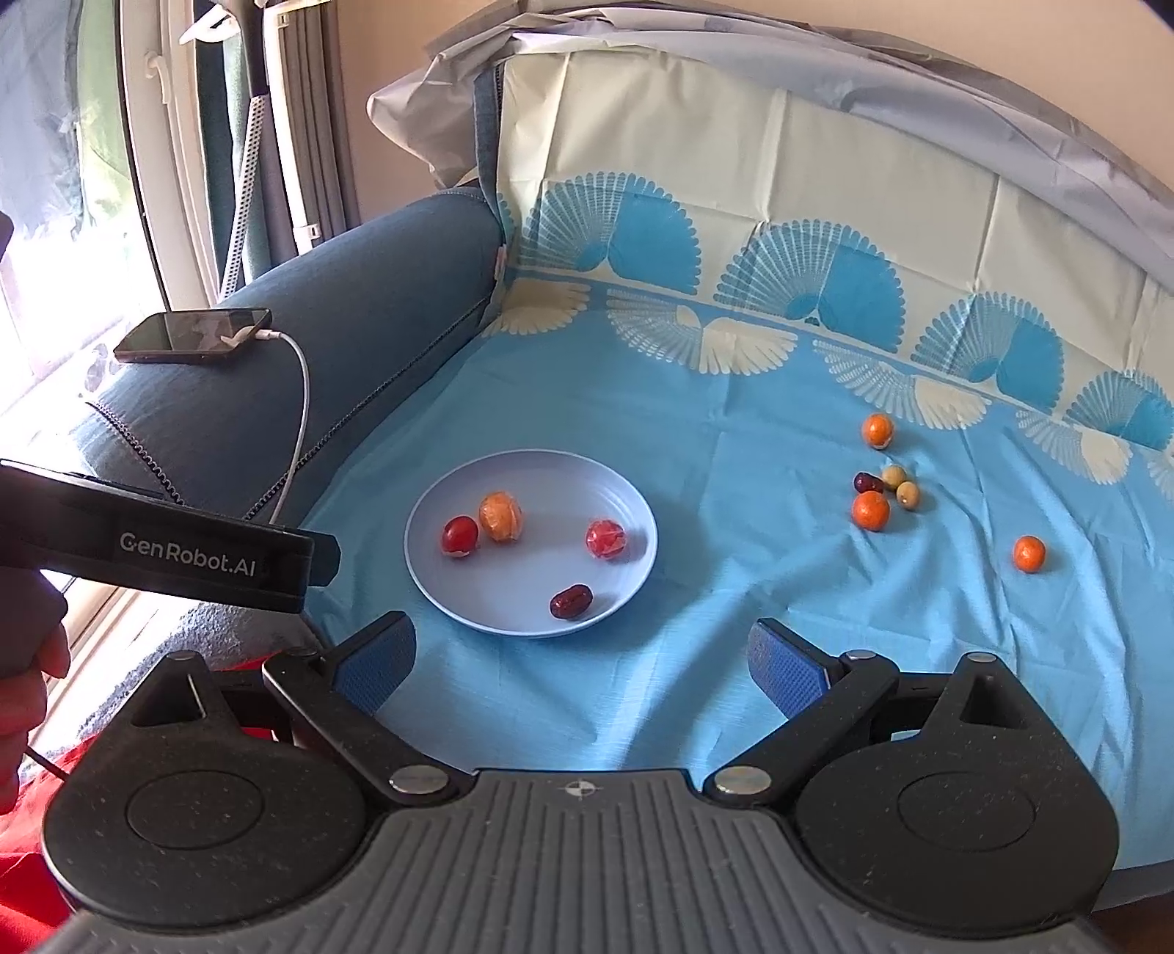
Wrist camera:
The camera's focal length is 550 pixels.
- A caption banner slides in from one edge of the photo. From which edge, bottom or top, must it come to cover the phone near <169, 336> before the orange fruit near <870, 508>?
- top
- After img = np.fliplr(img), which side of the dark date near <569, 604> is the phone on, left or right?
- right
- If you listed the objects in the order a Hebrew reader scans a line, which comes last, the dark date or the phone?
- the phone
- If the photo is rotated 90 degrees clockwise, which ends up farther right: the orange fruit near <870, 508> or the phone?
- the phone
